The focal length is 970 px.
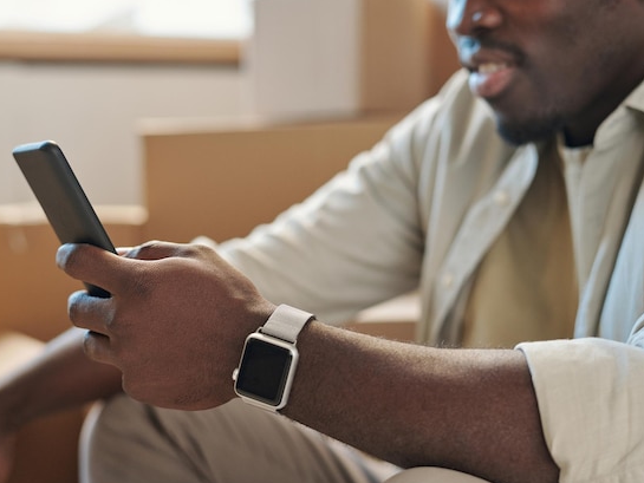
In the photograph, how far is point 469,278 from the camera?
1.06 metres

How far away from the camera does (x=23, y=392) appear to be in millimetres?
1042

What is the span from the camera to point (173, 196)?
5.00ft

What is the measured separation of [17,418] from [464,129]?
2.00ft

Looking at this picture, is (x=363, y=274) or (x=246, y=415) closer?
(x=246, y=415)

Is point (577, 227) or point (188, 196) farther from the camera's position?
point (188, 196)

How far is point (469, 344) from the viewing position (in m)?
1.06

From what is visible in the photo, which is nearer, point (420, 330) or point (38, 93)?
point (420, 330)

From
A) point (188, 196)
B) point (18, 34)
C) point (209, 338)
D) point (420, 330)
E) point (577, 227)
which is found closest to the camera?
point (209, 338)

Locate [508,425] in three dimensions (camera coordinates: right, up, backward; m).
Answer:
(0.13, -0.13, -0.68)

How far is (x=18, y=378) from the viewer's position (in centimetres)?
105

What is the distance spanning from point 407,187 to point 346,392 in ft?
1.72

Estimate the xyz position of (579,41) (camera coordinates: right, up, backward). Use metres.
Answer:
(0.26, 0.20, -0.98)

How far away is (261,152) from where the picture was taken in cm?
154

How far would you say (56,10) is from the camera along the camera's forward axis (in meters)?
2.34

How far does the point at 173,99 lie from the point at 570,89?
4.81 ft

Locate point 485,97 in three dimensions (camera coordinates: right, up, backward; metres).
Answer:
(0.17, 0.15, -1.03)

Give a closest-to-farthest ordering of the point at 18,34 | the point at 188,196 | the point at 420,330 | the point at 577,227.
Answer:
the point at 577,227 < the point at 420,330 < the point at 188,196 < the point at 18,34

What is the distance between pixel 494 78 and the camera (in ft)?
3.33

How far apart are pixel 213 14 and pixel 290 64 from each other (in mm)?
858

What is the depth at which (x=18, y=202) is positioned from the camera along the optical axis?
218 centimetres

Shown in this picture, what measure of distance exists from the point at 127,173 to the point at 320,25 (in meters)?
0.81

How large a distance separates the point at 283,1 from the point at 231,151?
310mm
